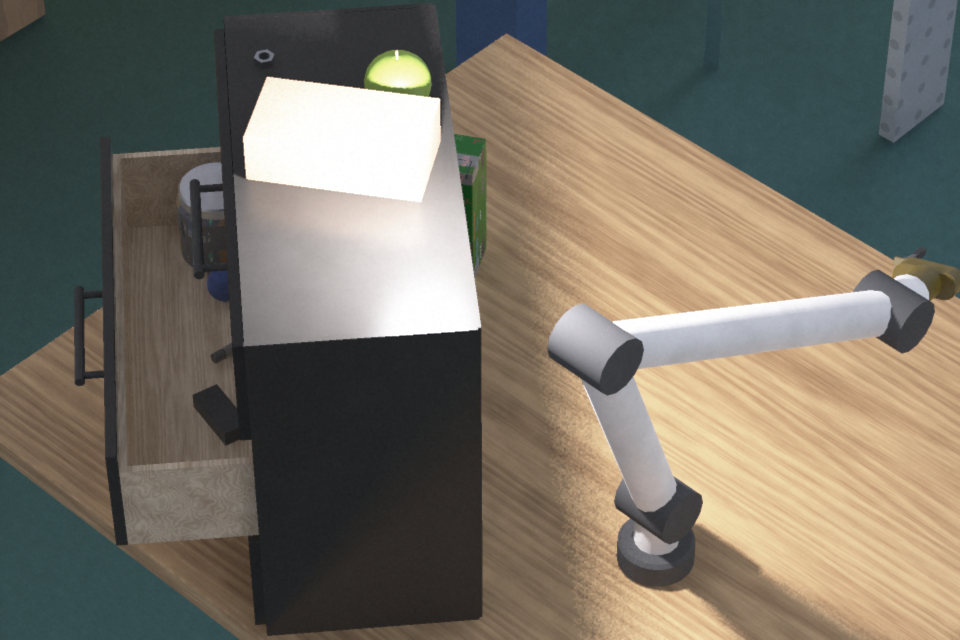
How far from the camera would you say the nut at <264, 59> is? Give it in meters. 3.27
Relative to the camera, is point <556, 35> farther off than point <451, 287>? Yep
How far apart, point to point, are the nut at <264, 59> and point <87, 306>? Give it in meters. 1.71
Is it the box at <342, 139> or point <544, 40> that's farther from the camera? point <544, 40>
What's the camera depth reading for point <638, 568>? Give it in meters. 3.28
